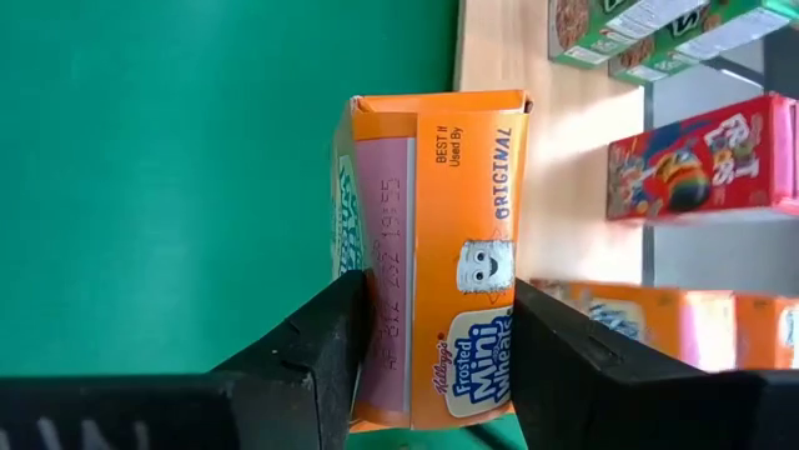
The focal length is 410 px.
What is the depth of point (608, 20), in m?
0.282
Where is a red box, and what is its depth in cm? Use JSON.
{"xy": [705, 168], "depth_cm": 27.8}
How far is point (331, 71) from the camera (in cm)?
31.9
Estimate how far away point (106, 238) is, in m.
0.258
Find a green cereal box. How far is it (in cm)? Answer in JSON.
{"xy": [597, 26], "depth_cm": 29.2}
